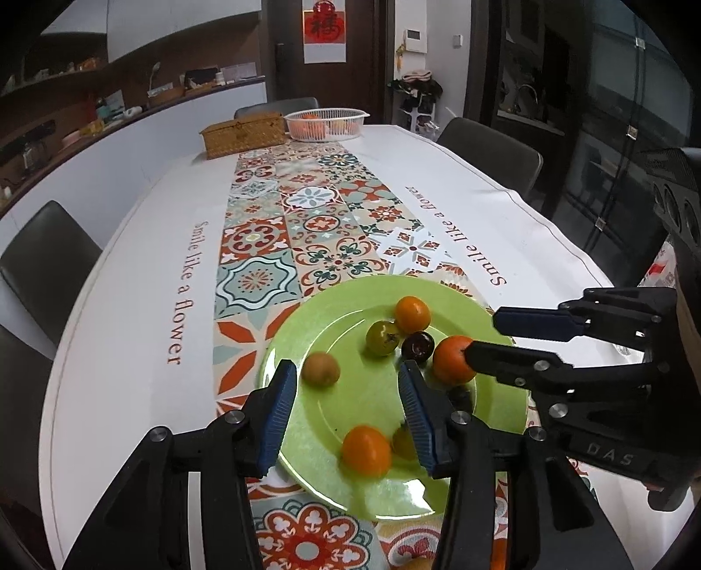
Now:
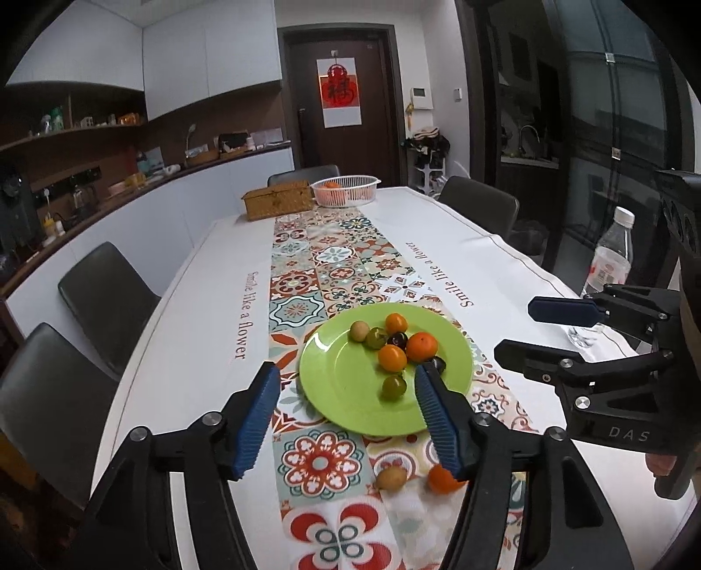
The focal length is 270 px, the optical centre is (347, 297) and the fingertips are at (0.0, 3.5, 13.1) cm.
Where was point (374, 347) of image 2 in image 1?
[380, 356]
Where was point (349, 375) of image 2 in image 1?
[342, 408]
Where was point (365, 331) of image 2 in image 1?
[365, 327]
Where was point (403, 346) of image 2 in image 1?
[426, 357]
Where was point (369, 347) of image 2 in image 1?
[372, 355]
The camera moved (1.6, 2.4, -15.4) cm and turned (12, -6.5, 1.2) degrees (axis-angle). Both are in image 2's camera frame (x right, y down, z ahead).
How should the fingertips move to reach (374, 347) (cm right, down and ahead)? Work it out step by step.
Match in image 1: (380, 356)
Lens distortion: small
Corrected for the turn = (380, 356) rotated by (-12, 6.5, -1.2) degrees = (417, 420)
Shift in y = 420 - 347 = 73 px
Pixels from centre = 420 - 297 = 123 px
Depth = (focal length · move down - pixels from centre · move ahead) / shift = (270 · 2.4 - 123 · (-15.4)) / 73 = (648 - (-1894.2)) / 73 = 2542.2 / 73 = 34.8 cm
Right of the camera = (x - centre x) · depth / focal length = (374 - 347) · 34.8 / 270 = 3.5 cm
Down from the camera = (y - centre y) · depth / focal length = (347 - 297) · 34.8 / 270 = 6.4 cm
From the fingertips = (right, down, depth) - fingertips = (3.5, 6.4, 34.8) - (0.0, 3.5, 13.1) = (3.5, 2.9, 21.7) cm
If I closed now, would that point be between the fingertips? no
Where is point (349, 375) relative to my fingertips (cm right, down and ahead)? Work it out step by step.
Match in image 1: (342, 408)
Lens distortion: small
Corrected for the turn = (342, 408) rotated by (-12, 6.5, -1.2) degrees = (377, 482)
Shift in y = 482 - 375 = 107 px
Pixels from centre = 482 - 297 = 185 px
Depth = (focal length · move down - pixels from centre · move ahead) / shift = (270 · 2.4 - 185 · (-15.4)) / 107 = (648 - (-2849)) / 107 = 3497 / 107 = 32.7 cm
Right of the camera ≈ 0.3 cm
Down from the camera ≈ 9.6 cm
From the fingertips = (right, down, depth) - fingertips = (0.3, 9.6, 32.7) - (0.0, 3.5, 13.1) = (0.3, 6.1, 19.6) cm
If I closed now, would that point be between the fingertips? no
